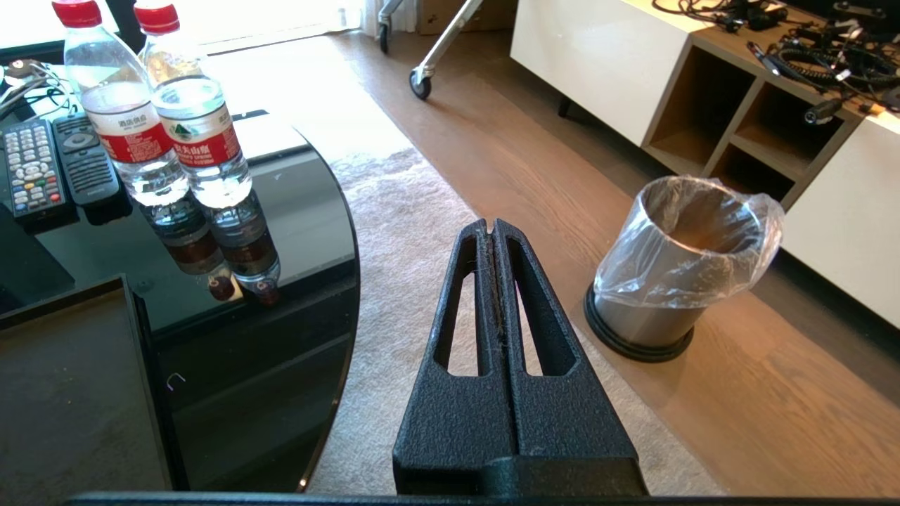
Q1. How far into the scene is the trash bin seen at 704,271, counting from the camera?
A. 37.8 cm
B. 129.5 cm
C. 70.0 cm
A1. C. 70.0 cm

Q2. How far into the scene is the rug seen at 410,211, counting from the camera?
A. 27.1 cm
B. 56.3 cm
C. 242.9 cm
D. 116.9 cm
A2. D. 116.9 cm

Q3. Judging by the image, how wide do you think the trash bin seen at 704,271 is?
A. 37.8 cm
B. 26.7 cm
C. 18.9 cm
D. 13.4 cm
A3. C. 18.9 cm

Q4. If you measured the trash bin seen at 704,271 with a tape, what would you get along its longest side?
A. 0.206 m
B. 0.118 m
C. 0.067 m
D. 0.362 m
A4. D. 0.362 m

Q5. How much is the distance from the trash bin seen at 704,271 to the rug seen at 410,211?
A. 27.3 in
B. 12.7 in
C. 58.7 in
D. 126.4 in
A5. A. 27.3 in

